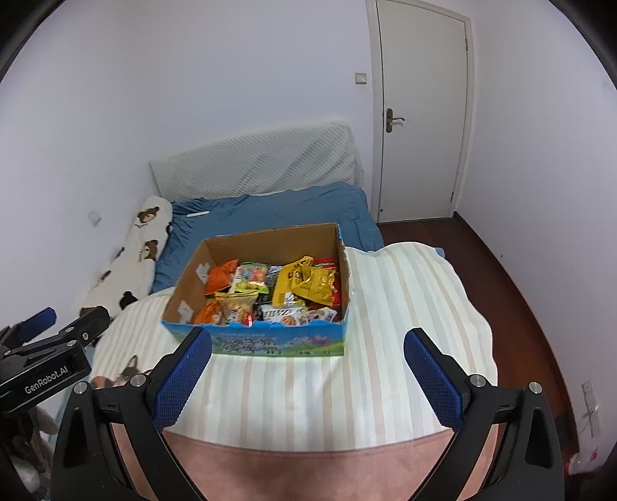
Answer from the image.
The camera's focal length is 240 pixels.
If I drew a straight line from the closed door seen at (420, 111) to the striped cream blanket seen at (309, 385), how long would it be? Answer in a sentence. Going straight from the closed door seen at (420, 111) to the striped cream blanket seen at (309, 385) covers 1.87 m.
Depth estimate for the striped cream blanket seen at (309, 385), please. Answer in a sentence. The photo places the striped cream blanket seen at (309, 385) at a depth of 0.36 m.
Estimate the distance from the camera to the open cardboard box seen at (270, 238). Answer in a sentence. From the viewpoint of this photo, the open cardboard box seen at (270, 238) is 0.53 m away.
